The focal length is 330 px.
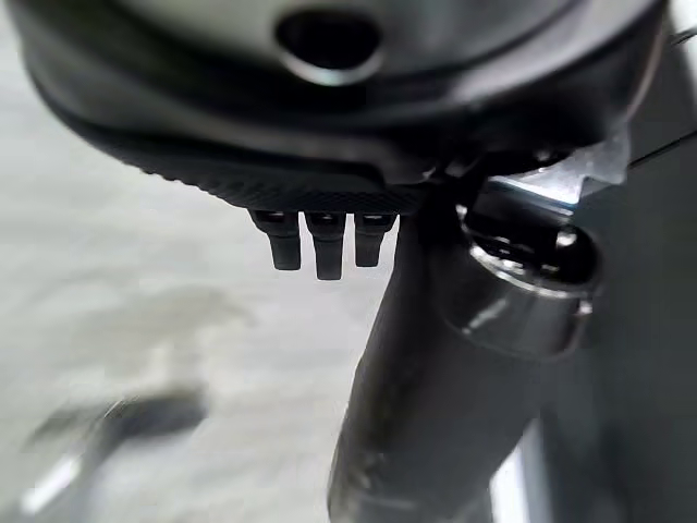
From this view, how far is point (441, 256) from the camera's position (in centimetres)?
6.1

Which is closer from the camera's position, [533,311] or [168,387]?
[533,311]

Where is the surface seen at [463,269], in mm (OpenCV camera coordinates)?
(18, -1, 58)

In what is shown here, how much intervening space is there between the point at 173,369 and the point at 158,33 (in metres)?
0.540

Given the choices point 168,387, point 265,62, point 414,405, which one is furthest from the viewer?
point 168,387

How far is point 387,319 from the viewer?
0.076 m

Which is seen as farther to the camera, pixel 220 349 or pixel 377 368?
pixel 220 349

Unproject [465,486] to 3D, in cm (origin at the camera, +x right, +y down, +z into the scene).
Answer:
(2.3, 4.8, 7.6)

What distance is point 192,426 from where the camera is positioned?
48.3 centimetres

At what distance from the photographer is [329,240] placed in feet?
0.501

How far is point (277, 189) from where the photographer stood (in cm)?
7.0

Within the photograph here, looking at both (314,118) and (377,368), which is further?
(377,368)

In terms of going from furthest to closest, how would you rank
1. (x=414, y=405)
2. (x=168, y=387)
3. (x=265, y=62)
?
(x=168, y=387) > (x=414, y=405) > (x=265, y=62)

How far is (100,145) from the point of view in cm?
5.8

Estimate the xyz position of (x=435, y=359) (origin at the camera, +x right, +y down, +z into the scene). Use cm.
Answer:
(1.4, 1.7, 6.6)

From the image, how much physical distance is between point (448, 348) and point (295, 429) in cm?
54.3

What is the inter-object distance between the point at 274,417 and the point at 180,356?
0.172 metres

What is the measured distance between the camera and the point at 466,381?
0.065m

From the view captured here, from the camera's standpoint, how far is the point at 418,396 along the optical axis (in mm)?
71

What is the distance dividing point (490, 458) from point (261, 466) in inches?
21.03

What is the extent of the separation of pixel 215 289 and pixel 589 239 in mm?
552

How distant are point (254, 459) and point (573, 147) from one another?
57.7cm

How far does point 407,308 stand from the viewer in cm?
6.8
